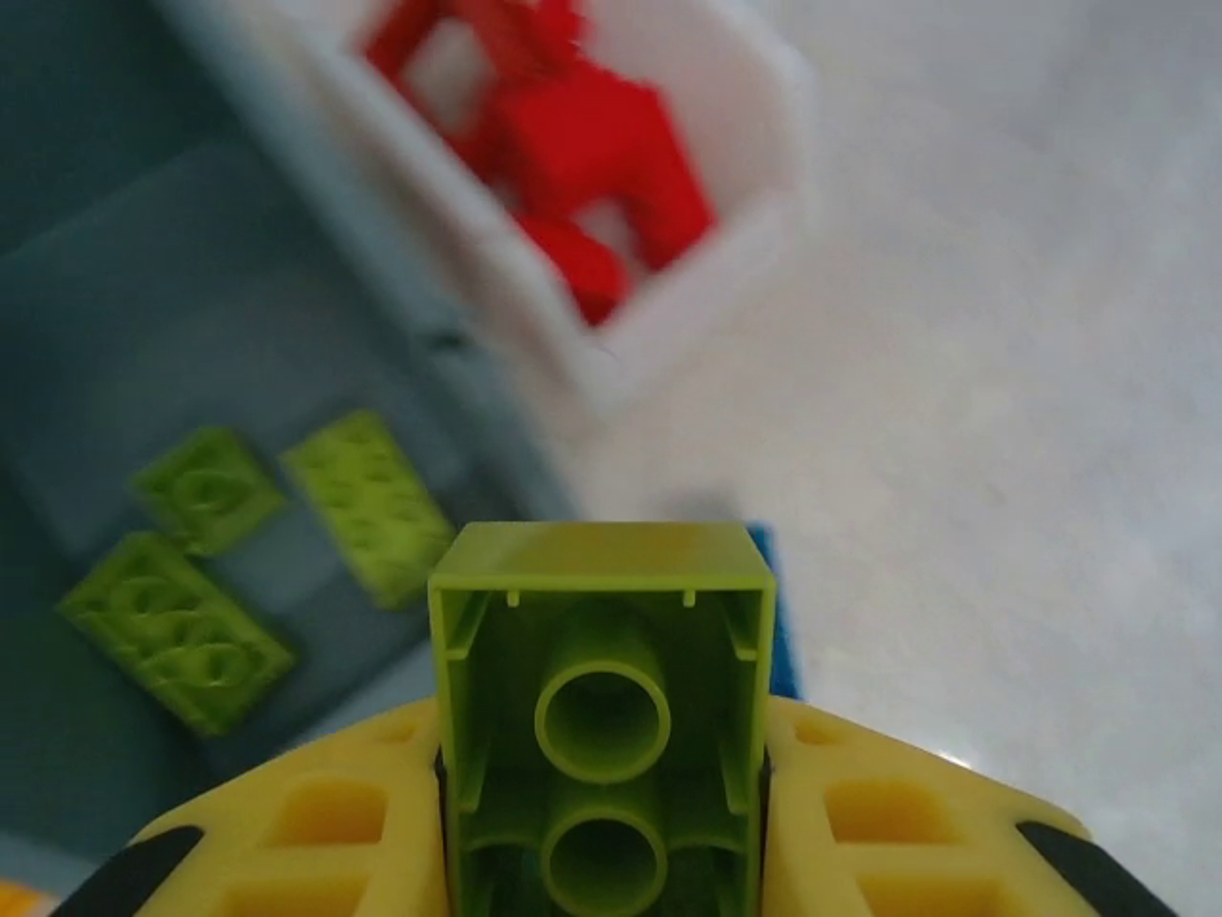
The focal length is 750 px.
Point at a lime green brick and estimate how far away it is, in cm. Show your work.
Location: (146, 606)
Edge pixels: (100, 563), (253, 703)
Span in pixels = √((253 − 100)² + (703 − 563)²) = 207 px
True span ≈ 6.7 cm
Depth = focal length × true span ÷ span in pixels = 750 × 6.7 ÷ 207 = 24.3 cm
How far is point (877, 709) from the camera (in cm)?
28.1
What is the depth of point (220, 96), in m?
0.277
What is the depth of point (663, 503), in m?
0.287
